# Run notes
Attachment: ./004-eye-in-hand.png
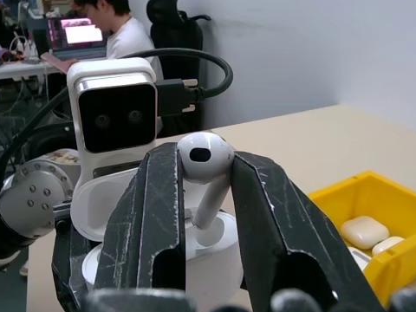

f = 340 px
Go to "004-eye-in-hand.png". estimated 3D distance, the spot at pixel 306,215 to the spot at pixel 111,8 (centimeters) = 133.3
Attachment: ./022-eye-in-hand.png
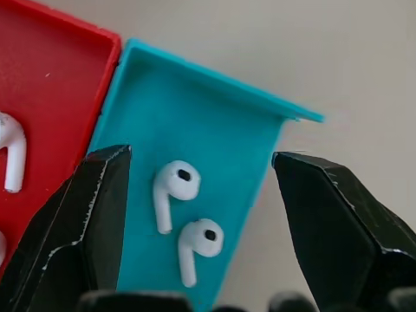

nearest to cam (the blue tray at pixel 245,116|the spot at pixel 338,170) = spot at pixel 338,170
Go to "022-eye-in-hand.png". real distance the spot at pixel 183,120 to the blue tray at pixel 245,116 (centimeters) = 2.6
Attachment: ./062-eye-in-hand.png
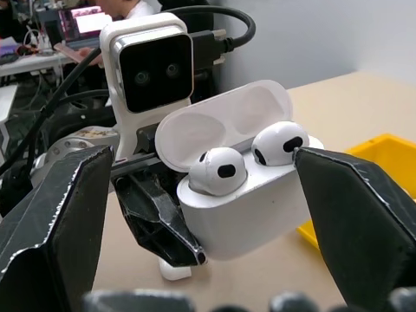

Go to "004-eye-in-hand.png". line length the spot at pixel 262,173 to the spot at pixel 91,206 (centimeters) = 10.6
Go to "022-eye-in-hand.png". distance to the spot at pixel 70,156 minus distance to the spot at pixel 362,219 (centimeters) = 6.2
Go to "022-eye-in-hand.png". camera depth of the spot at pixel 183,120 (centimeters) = 13.9
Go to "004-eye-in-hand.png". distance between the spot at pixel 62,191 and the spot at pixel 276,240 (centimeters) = 22.5
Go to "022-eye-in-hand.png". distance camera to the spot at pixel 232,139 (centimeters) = 14.6
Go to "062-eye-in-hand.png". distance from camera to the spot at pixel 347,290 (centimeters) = 8.1
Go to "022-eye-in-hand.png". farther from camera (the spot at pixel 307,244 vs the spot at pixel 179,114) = spot at pixel 179,114
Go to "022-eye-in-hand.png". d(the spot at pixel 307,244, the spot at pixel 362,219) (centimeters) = 2.1
